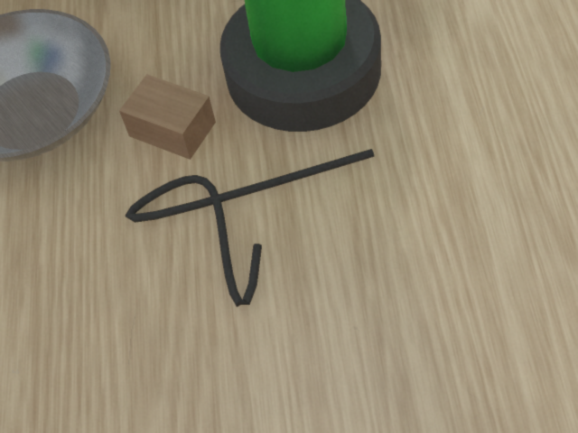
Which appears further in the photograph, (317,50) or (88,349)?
(317,50)

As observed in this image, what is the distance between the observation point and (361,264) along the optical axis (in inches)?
19.87

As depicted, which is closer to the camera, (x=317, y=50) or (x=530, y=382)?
(x=530, y=382)

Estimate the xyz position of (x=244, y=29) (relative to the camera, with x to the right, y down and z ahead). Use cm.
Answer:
(-2.7, -11.5, 56.1)

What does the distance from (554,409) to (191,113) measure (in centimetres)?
26.1

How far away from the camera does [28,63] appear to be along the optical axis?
23.66 inches

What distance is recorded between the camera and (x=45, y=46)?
59.8 centimetres

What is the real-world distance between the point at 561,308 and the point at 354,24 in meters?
0.21

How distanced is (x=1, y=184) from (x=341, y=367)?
240 millimetres

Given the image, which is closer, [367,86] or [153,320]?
[153,320]

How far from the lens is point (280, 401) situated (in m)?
0.47

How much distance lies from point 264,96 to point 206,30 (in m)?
0.10

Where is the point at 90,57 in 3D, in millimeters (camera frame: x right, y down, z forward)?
(-126, -101, 582)

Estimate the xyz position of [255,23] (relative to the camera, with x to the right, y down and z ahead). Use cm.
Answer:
(-1.9, -11.0, 52.2)

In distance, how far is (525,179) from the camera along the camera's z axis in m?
0.53

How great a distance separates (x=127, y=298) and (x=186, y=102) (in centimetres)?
12.3

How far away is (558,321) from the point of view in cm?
47.6

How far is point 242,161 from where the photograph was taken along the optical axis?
551 millimetres

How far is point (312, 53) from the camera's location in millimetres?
527

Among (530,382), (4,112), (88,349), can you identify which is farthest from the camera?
(4,112)

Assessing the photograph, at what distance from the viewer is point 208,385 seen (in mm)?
474

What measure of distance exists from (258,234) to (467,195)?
0.12 m

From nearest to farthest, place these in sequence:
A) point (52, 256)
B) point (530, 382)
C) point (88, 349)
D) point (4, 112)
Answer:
1. point (530, 382)
2. point (88, 349)
3. point (52, 256)
4. point (4, 112)
